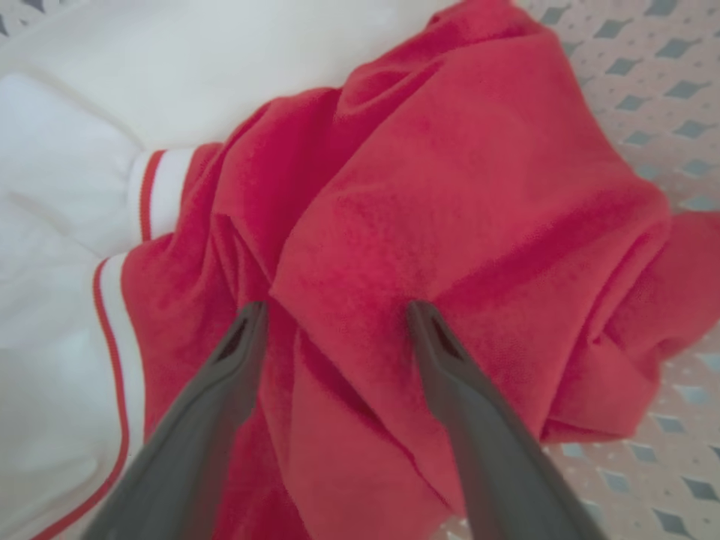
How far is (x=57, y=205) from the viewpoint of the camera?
0.116m

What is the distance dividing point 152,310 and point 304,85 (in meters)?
0.102

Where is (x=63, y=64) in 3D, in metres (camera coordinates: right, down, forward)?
(-0.094, -0.065, 0.107)

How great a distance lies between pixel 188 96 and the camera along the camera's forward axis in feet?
0.412

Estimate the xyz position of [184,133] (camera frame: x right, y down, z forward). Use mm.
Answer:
(-63, -49, 128)

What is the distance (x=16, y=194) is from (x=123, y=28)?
0.064 m

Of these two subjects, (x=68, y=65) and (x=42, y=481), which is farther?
(x=42, y=481)

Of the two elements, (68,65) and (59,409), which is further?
(59,409)

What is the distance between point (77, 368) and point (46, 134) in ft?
0.273

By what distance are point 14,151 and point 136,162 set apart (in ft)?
0.116

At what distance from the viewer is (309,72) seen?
0.140 m

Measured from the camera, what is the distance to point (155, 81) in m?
0.120

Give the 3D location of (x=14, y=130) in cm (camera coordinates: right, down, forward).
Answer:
(-10.9, -4.4, 10.6)

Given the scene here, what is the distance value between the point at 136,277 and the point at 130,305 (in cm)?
1.1

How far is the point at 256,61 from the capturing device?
0.132 metres

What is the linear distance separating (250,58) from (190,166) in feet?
0.151

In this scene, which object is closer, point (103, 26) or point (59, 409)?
point (103, 26)

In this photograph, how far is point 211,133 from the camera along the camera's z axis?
132mm

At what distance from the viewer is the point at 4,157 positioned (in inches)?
4.20

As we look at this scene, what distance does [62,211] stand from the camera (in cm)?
11.7

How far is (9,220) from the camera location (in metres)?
0.111
